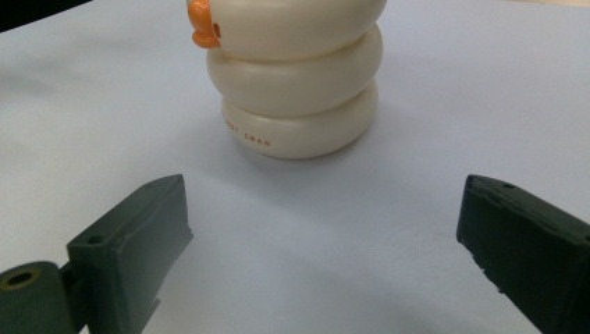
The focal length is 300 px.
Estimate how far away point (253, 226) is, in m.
0.158
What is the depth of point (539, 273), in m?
0.062
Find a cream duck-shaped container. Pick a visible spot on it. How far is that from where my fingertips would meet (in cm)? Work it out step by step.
Where the fingertips would meet: pixel (318, 184), depth ≈ 11.2 cm
Cream duck-shaped container: pixel (294, 57), depth ≈ 13.7 cm
Forward = object depth - fingertip depth = 13.7 - 11.2 = 2.5 cm
Right of the fingertips ≈ -0.9 cm
Down from the fingertips ≈ -5.6 cm
Total distance = sqrt(forward^2 + right^2 + down^2) = sqrt(2.5^2 + (-0.9)^2 + (-5.6)^2) = 6.2 cm
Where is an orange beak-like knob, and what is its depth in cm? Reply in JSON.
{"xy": [205, 35], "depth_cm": 13.6}
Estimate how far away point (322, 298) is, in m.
0.129
